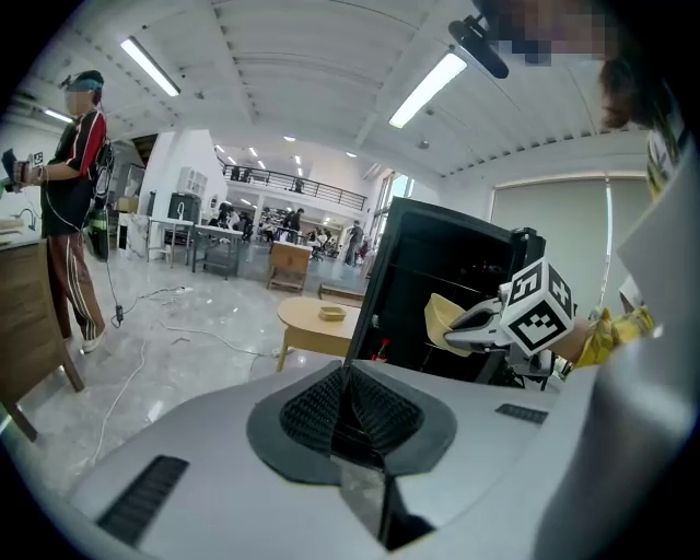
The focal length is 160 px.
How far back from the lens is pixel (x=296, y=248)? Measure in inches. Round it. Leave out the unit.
92
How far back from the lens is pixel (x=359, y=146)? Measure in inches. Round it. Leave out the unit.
90
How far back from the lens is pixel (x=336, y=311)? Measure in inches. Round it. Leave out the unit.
41
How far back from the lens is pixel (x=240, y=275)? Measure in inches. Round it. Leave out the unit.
101
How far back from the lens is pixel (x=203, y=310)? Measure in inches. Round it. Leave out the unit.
52
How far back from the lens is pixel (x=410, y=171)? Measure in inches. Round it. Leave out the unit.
102
